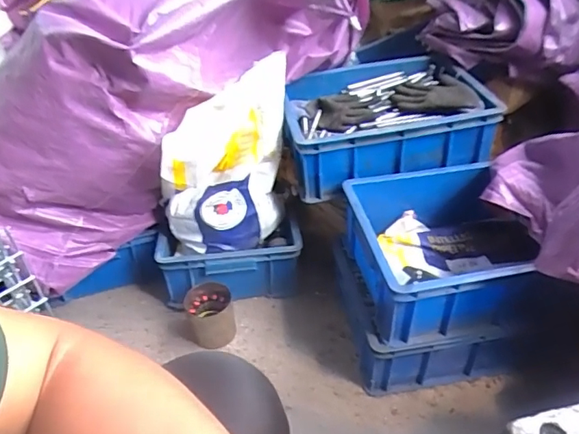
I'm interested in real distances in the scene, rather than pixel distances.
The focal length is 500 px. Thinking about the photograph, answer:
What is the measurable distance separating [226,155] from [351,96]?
0.329m

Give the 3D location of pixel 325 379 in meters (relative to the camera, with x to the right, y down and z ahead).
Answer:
(0.068, 0.303, 0.931)

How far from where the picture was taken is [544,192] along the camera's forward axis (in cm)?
82.3

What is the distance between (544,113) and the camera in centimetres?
107.1

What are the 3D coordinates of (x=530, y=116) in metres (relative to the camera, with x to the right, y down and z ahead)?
(0.536, -0.224, 1.116)

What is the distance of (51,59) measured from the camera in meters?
0.777

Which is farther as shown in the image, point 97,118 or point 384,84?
point 384,84

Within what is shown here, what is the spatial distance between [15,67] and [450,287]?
76.5cm

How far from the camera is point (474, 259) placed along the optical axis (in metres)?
0.951

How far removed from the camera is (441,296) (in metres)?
0.760

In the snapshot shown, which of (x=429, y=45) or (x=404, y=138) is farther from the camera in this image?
(x=429, y=45)

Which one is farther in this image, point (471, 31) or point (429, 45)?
point (429, 45)

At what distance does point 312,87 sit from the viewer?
108.9cm

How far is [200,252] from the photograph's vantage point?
3.286 ft

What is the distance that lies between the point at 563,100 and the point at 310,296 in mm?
647

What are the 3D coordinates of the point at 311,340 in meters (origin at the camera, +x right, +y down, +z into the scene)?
(0.044, 0.246, 0.994)

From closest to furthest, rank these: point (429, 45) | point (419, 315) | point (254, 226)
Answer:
point (419, 315) < point (254, 226) < point (429, 45)

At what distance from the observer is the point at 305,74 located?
1.059 meters

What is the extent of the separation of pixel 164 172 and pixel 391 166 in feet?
1.406

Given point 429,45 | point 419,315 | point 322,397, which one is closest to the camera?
point 419,315

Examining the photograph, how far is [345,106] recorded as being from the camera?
1.042m

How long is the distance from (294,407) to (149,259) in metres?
0.434

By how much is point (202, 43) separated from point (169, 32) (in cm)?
14.8
